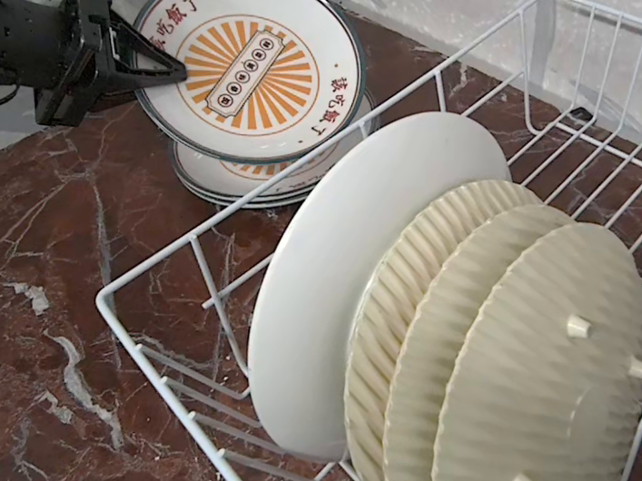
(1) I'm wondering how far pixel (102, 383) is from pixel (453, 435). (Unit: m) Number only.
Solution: 0.306
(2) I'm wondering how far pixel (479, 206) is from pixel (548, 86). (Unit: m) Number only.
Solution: 0.404
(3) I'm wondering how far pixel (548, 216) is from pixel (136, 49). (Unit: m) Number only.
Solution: 0.363
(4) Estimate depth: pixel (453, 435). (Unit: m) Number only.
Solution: 0.255
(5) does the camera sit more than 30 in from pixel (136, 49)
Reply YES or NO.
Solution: NO.
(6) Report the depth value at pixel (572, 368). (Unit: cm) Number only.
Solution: 27.8
